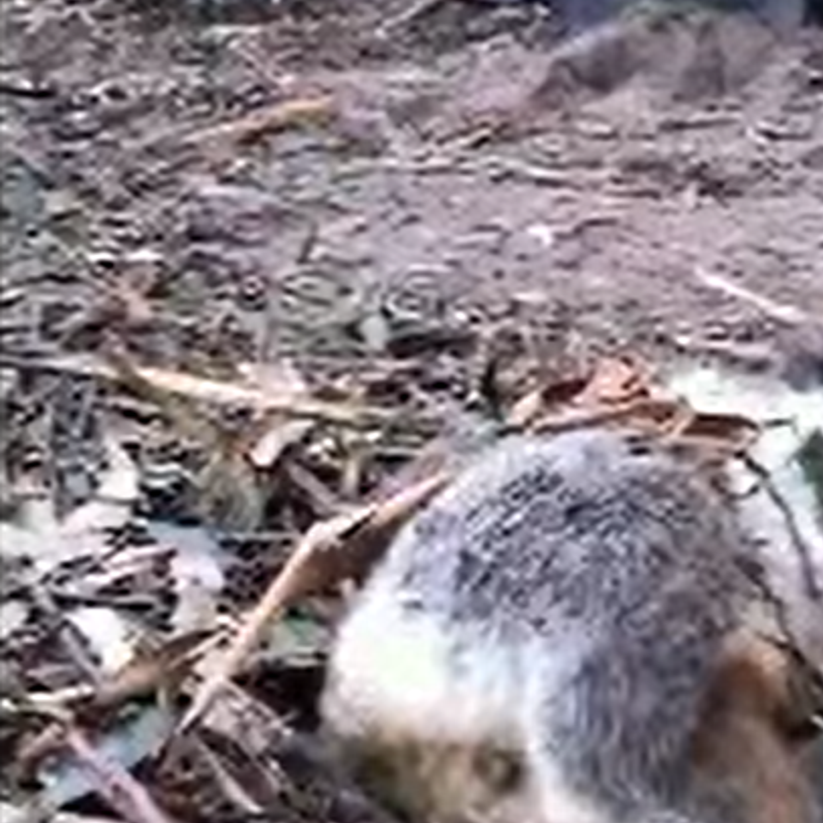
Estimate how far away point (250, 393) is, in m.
1.83
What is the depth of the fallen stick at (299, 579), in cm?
159.5
